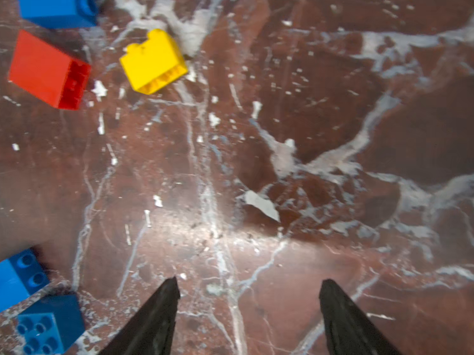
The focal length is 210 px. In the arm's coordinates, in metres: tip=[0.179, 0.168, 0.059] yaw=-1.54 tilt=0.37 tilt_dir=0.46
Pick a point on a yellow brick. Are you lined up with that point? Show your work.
Yellow brick: pixel (154, 62)
Spot straight below the gripper: (256, 234)
Offset right in the image ≈ -0.058 m
Offset up in the image ≈ 0.102 m
Image right, in the arm's axes = (cos(yaw), sin(yaw)) = (cos(-1.54), sin(-1.54)) = (0.031, -1.000)
Image up, in the arm's axes = (-sin(yaw), cos(yaw)) = (1.000, 0.031)
Move = offset right × image right + offset up × image up = -0.058 × (0.031, -1.000) + 0.102 × (1.000, 0.031) = (0.100, 0.061) m
New position = tip + move = (0.179, 0.168) + (0.100, 0.061) = (0.279, 0.229) m
Length of the move = √(0.100² + 0.061²) = 0.117 m
Lined up (within 0.02 m)? 0.117 ≥ 0.02, so no
